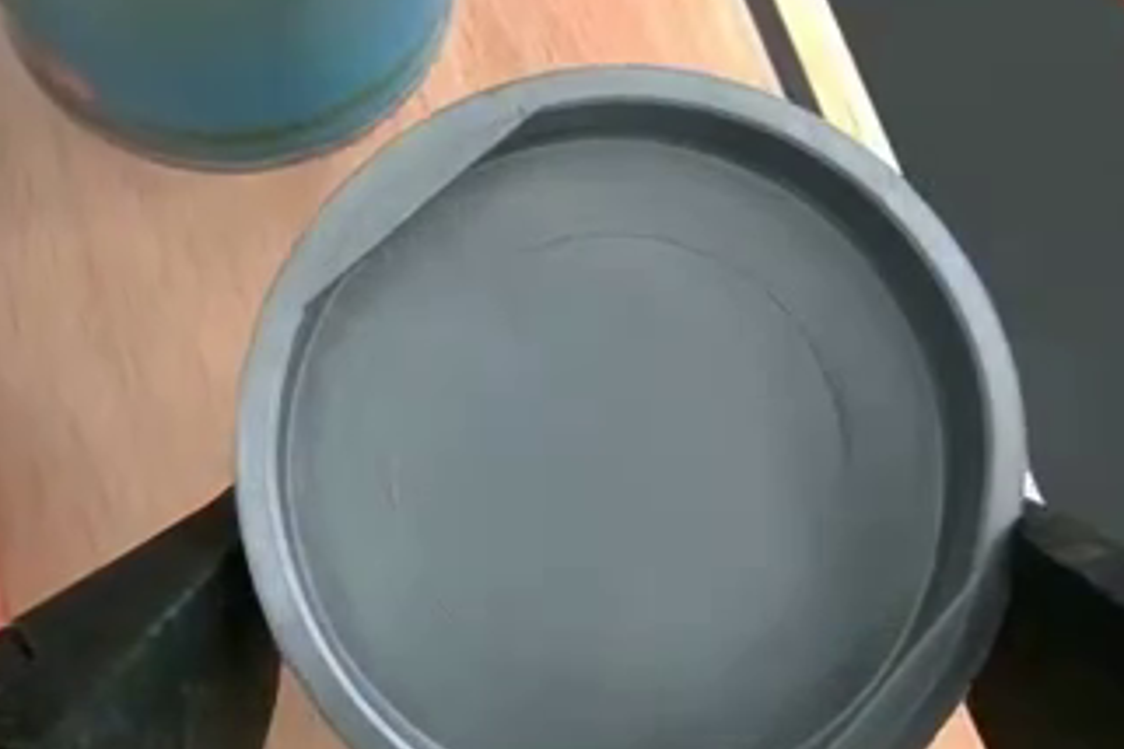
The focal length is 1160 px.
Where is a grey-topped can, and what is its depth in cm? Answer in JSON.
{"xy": [632, 463], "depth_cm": 10.0}
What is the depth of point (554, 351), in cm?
10.1
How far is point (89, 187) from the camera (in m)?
0.162
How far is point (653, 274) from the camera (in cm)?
10.2
